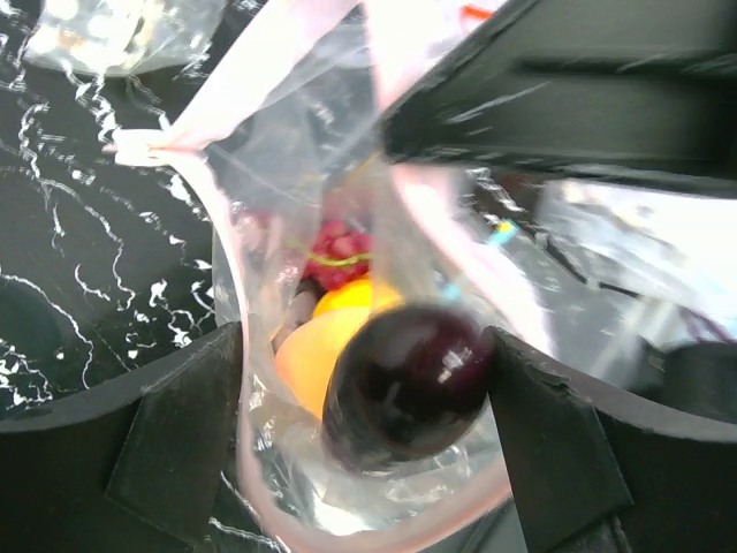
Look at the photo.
measured depth of the spot at pixel 501,97: 10.6 cm
the spot at pixel 630,457 vs the spot at pixel 106,206 closest: the spot at pixel 630,457
the spot at pixel 601,514 range from camera: 7.3 cm
the spot at pixel 608,135 camera range: 10.4 cm
the spot at pixel 68,92 observed depth: 42.0 cm
spatial distance the spot at pixel 106,206 to the spot at pixel 68,92: 13.3 cm
